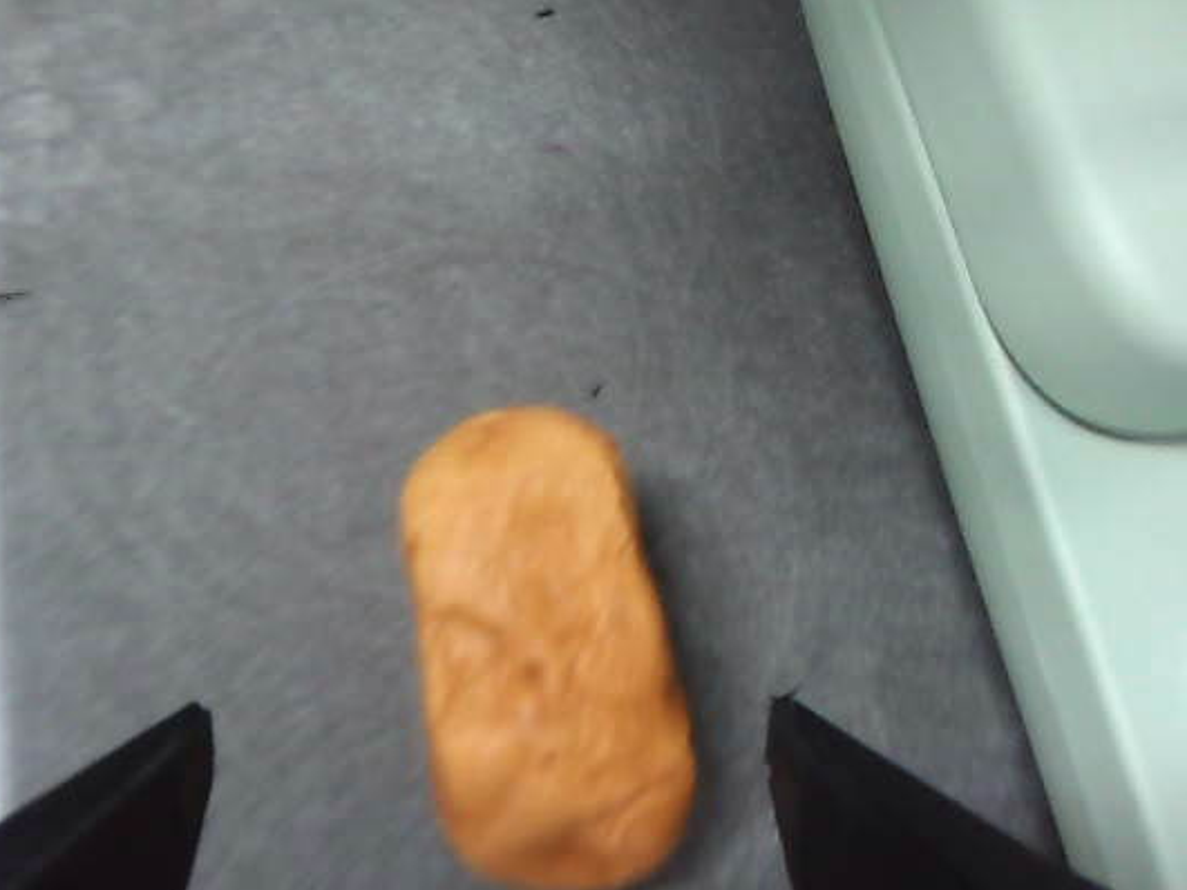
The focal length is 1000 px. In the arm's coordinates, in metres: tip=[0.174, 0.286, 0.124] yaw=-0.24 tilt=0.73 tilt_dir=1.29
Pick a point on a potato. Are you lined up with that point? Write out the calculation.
Potato: at (544, 642)
Spot straight below the gripper: (480, 777)
Error right in the picture ≈ 0.012 m
Error up in the picture ≈ 0.023 m
Picture right, in the arm's axes = (cos(yaw), sin(yaw)) = (cos(-0.24), sin(-0.24)) = (0.971, -0.238)
Picture up, in the arm's axes = (-sin(yaw), cos(yaw)) = (0.238, 0.971)
Move = error right × picture right + error up × picture up = 0.012 × (0.971, -0.238) + 0.023 × (0.238, 0.971) = (0.017, 0.019) m
New position = tip + move = (0.174, 0.286) + (0.017, 0.019) = (0.191, 0.305) m
Distance to move = √(0.017² + 0.019²) = 0.025 m
Lined up (within 0.02 m)? 0.025 ≥ 0.02, so no
